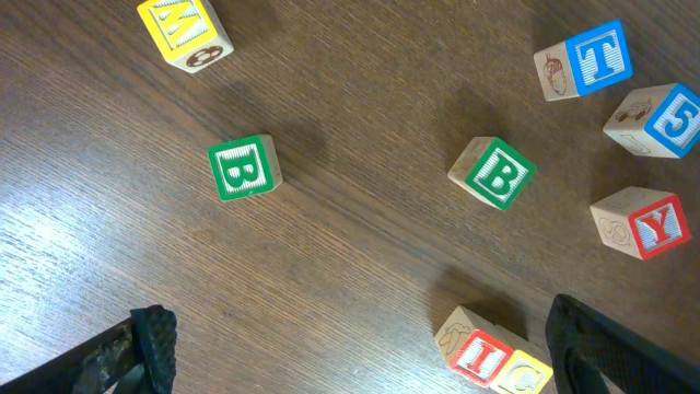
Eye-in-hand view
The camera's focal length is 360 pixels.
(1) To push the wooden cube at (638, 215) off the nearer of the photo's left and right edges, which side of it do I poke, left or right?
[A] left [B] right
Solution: A
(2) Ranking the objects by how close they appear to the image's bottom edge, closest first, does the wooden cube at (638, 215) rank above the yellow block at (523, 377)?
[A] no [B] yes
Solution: A
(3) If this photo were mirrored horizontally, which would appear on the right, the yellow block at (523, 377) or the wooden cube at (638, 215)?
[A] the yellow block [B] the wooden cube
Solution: A
